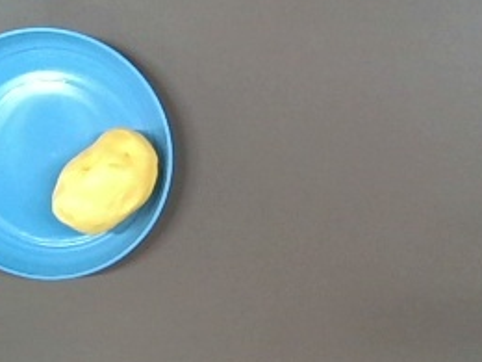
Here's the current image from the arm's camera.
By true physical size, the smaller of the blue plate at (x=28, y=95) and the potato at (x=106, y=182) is the potato.
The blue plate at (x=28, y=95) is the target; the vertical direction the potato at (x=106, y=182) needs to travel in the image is up.
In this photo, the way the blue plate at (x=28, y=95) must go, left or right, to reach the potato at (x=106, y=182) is right.
